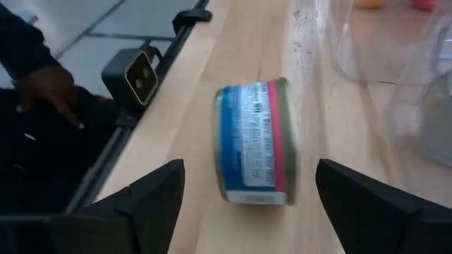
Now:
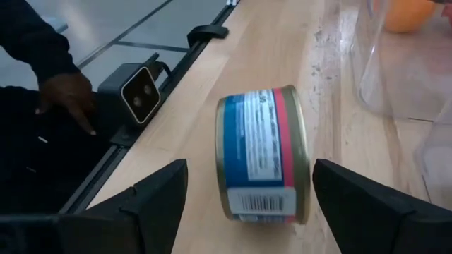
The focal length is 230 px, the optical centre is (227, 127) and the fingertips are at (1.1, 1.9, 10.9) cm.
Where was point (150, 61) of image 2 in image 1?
[145, 46]
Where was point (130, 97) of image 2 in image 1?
[132, 80]
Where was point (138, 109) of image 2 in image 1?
[139, 91]
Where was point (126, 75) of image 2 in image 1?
[126, 59]
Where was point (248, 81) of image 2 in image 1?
[237, 60]
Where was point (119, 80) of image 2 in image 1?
[121, 65]
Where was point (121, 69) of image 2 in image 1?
[120, 54]
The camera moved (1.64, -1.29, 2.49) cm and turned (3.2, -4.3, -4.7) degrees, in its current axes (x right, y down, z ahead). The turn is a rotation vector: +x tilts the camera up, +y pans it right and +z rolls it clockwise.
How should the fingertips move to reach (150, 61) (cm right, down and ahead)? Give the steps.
Match in image 1: (145, 46)
Lens distortion: small
Corrected for the turn = (145, 46) rotated by (-3.2, 4.3, 4.7) degrees = (171, 56)
Parallax in x = 171 − 150 = 21 px
Pixels from centre = 171 − 227 = -56 px
Depth = (focal length × move right − pixels from centre × move ahead) ÷ parallax = (230 × 1.64 − (-56) × 2.49) ÷ 21 = (377.2 − (-139.44)) ÷ 21 = 516.64 ÷ 21 = 24.6 cm
Right of the camera = (x − centre x) × depth ÷ focal length = (150 − 227) × 24.6 ÷ 230 = -8.2 cm
Down from the camera = (y − centre y) × depth ÷ focal length = (61 − 127) × 24.6 ÷ 230 = -7.1 cm
Offset = (right, down, depth) − fingertips = (-8.2, -7.1, 24.6) − (1.1, 1.9, 10.9) = (-9.3, -9.0, 13.7) cm
Between the fingers? no
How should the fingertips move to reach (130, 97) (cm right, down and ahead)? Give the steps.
Match in image 1: (132, 80)
Lens distortion: small
Corrected for the turn = (132, 80) rotated by (-3.2, 4.3, 4.7) degrees = (156, 88)
Parallax in x = 156 − 130 = 26 px
Pixels from centre = 156 − 227 = -71 px
Depth = (focal length × move right − pixels from centre × move ahead) ÷ parallax = (230 × 1.64 − (-71) × 2.49) ÷ 26 = (377.2 − (-176.79)) ÷ 26 = 553.99 ÷ 26 = 21.3 cm
Right of the camera = (x − centre x) × depth ÷ focal length = (130 − 227) × 21.3 ÷ 230 = -9.0 cm
Down from the camera = (y − centre y) × depth ÷ focal length = (97 − 127) × 21.3 ÷ 230 = -2.8 cm
Offset = (right, down, depth) − fingertips = (-9.0, -2.8, 21.3) − (1.1, 1.9, 10.9) = (-10.1, -4.7, 10.4) cm
Between the fingers? no
